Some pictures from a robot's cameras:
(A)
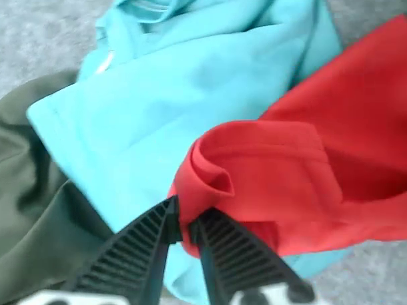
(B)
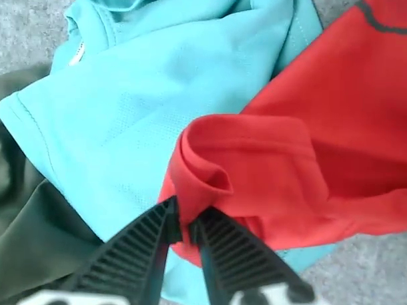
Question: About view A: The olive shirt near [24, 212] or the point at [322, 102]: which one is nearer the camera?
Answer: point at [322, 102]

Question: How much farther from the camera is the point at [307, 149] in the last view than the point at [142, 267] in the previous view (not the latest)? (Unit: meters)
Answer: 0.059

